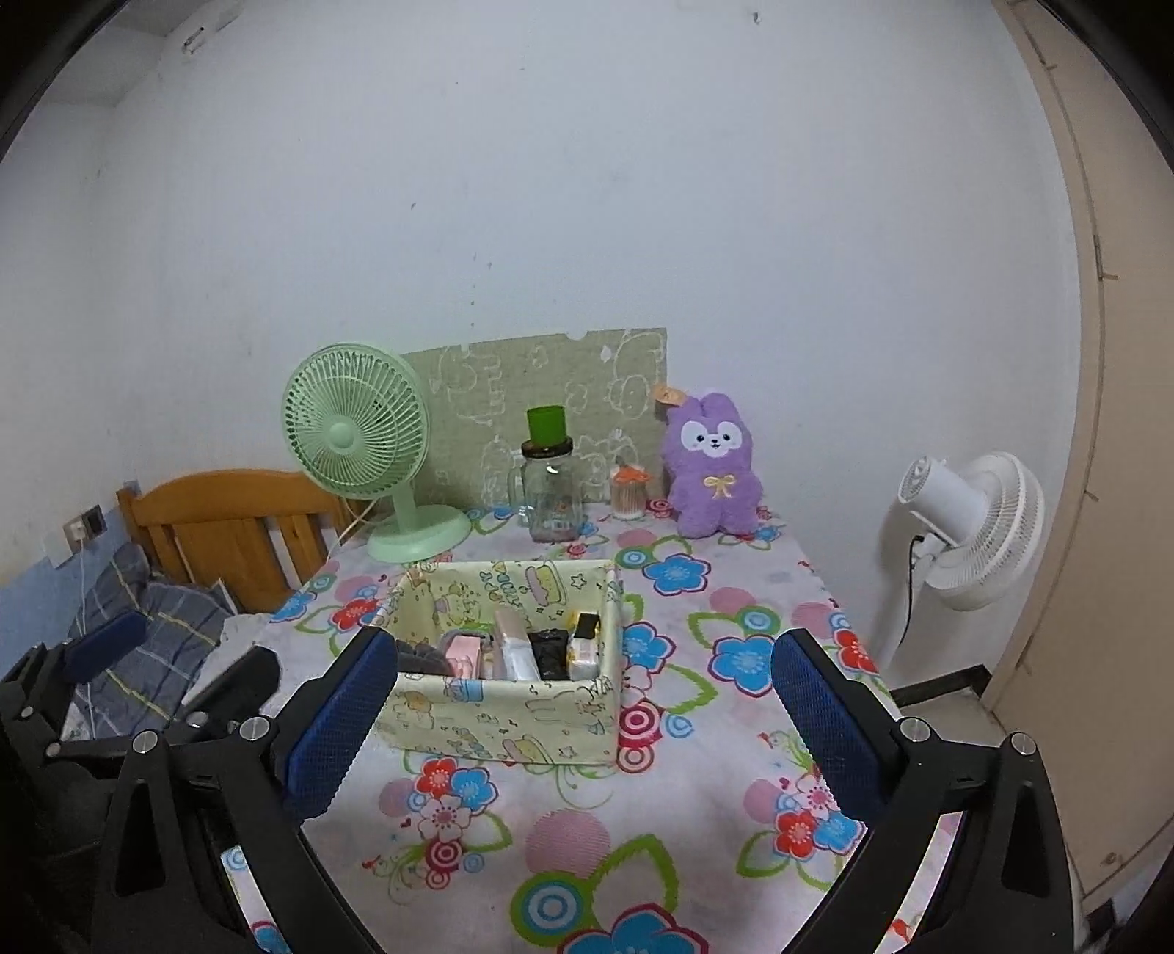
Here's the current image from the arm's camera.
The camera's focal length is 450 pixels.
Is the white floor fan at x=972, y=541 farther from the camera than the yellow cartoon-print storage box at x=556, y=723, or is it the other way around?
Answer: The white floor fan
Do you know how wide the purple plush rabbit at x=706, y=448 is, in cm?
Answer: About 12.0cm
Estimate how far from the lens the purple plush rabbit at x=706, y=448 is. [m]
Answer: About 0.617m
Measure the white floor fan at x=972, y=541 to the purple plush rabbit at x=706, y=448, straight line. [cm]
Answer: About 48.7cm
